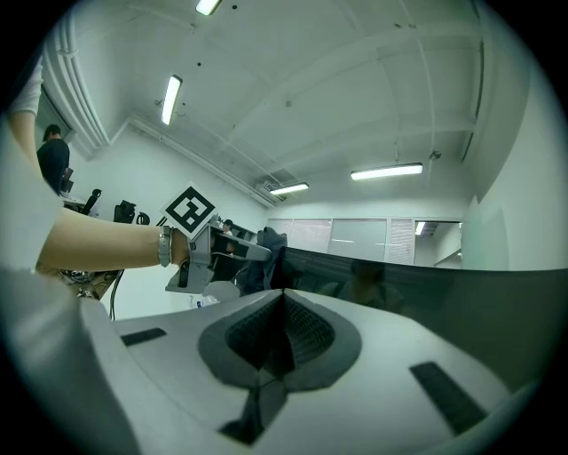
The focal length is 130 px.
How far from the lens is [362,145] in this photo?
2.156 m

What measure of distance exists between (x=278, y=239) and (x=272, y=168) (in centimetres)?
352.9

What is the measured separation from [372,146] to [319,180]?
64.35 inches

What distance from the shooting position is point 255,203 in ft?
13.599

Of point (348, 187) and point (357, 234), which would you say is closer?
point (357, 234)

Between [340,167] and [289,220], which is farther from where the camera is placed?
[289,220]

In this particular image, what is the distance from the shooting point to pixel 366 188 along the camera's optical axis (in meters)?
2.575

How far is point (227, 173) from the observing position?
3229 mm

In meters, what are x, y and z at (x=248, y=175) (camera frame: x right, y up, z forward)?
(-1.071, 1.513, 3.889)

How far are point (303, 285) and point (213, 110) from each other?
10.760 ft

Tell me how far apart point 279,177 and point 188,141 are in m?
2.716

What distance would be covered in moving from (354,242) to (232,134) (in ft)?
10.952

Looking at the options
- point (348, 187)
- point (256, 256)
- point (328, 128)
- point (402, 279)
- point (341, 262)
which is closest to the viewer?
point (402, 279)

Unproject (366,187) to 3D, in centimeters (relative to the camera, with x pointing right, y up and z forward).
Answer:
(178.6, 82.7, 259.8)

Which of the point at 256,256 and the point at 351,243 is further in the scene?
the point at 351,243

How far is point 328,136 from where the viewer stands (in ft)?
7.276

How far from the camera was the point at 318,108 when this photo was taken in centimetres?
173.9

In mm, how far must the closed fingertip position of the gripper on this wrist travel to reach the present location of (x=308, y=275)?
113

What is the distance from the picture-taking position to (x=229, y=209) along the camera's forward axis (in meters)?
3.567

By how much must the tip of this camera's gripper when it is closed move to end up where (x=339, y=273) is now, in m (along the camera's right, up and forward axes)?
(0.088, -0.017, 0.074)

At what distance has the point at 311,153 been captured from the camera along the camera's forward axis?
259.7 cm

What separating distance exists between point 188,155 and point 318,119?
2.906m

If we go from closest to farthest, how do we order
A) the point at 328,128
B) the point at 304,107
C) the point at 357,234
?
the point at 304,107 < the point at 328,128 < the point at 357,234

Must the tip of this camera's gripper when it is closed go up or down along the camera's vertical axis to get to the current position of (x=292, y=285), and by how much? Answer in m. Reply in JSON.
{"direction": "down", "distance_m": 0.048}

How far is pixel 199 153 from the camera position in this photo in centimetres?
268.7

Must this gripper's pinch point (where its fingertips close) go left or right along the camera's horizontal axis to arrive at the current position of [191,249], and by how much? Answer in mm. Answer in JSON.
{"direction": "left", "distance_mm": 118}

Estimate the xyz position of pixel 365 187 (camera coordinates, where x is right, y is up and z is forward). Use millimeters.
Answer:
(1765, 807, 2605)
